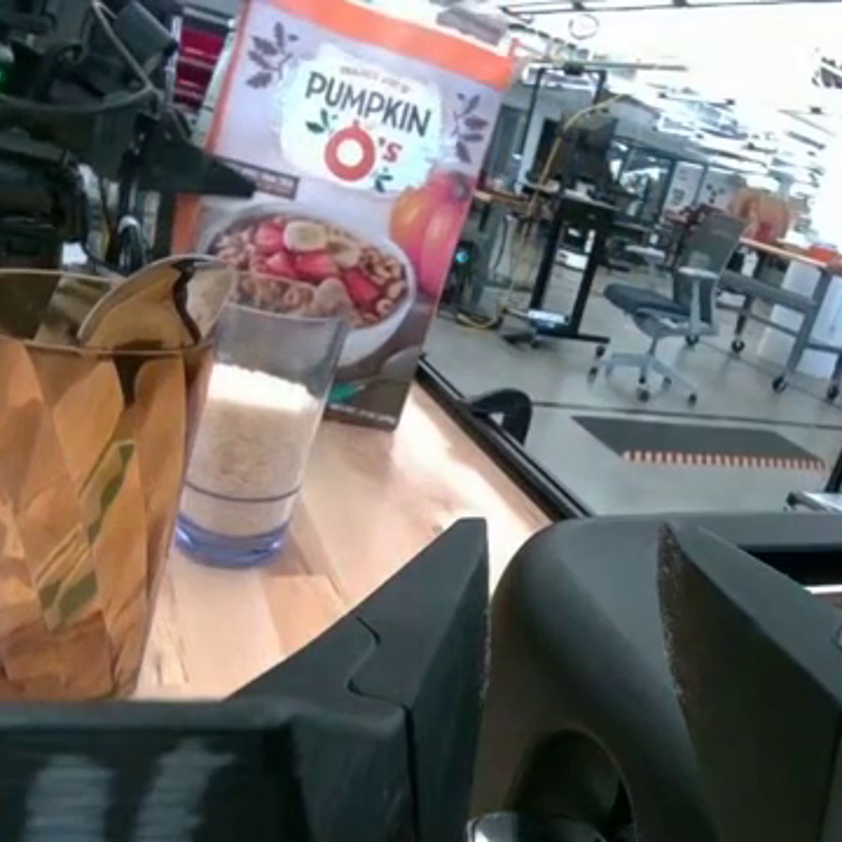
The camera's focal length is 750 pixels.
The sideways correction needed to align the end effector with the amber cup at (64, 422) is 145 millimetres to the left.
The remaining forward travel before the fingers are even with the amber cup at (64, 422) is 120 millimetres.
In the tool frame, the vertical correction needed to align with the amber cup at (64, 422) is 24 millimetres down.
